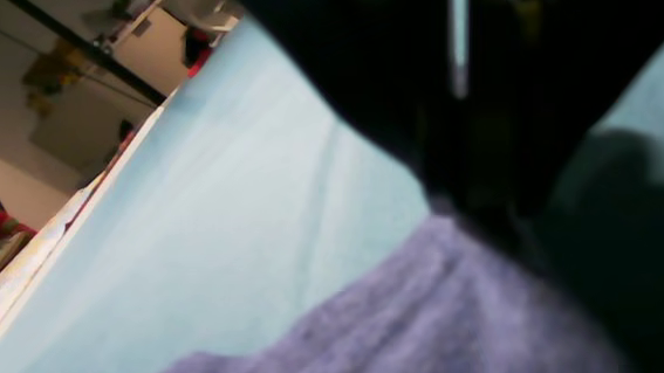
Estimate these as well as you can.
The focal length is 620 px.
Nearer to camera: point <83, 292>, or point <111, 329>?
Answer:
point <111, 329>
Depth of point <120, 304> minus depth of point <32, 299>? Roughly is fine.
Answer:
-11 in
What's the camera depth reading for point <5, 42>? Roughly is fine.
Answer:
152 in
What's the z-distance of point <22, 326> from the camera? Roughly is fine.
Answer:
23 in
